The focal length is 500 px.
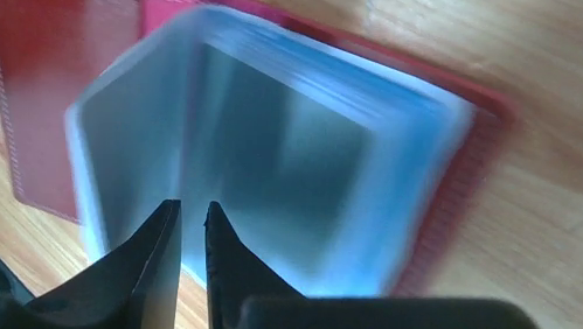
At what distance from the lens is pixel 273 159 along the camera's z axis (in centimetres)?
13.7

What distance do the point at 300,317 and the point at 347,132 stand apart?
96 mm

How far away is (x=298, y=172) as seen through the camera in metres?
0.14

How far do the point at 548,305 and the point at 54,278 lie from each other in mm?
264

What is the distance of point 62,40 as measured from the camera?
0.479 feet

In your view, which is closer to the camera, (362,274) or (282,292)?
(282,292)

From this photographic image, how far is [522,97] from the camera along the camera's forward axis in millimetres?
111

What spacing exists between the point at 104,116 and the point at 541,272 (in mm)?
110

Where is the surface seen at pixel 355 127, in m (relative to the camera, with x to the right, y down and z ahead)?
(0.015, -0.009, 0.126)

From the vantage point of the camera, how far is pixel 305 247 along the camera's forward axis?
14.6 centimetres

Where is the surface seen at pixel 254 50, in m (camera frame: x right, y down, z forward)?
(-0.010, -0.029, 0.128)

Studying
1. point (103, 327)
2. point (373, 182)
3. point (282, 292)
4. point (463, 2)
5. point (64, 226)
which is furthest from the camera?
point (64, 226)

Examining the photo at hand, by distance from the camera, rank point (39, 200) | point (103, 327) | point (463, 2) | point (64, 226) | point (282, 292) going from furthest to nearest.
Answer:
point (64, 226), point (39, 200), point (463, 2), point (282, 292), point (103, 327)

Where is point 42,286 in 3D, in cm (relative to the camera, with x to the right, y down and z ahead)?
(-16.3, 8.0, 31.0)

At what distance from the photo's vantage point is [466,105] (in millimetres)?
117

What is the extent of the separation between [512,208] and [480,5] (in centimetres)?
4.6

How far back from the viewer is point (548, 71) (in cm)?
10.6

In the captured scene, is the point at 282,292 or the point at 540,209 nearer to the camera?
the point at 282,292

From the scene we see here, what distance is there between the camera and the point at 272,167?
13.9cm

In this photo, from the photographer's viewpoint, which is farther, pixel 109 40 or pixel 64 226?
pixel 64 226

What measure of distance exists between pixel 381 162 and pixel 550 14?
0.153 ft

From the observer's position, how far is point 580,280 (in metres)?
0.12

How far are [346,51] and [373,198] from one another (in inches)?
1.49
